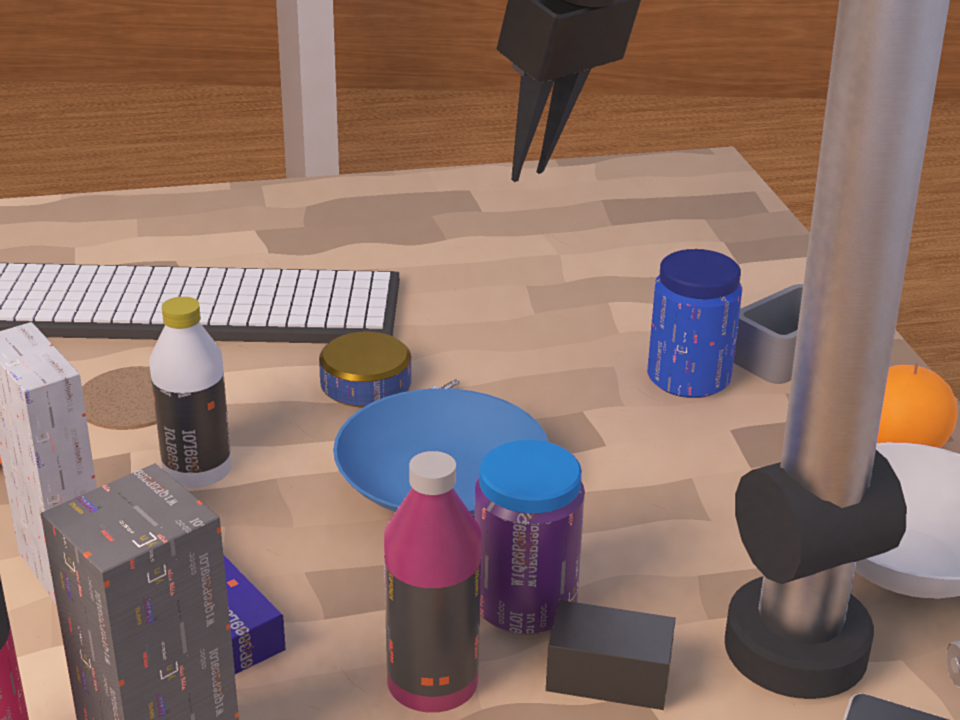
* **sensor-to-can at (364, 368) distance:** 1.3 m
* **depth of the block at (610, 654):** 1.0 m
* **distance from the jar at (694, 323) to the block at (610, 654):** 0.4 m
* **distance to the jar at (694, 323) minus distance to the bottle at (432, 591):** 0.4 m
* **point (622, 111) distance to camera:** 4.3 m
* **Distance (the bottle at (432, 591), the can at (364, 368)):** 0.4 m
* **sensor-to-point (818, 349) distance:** 0.9 m
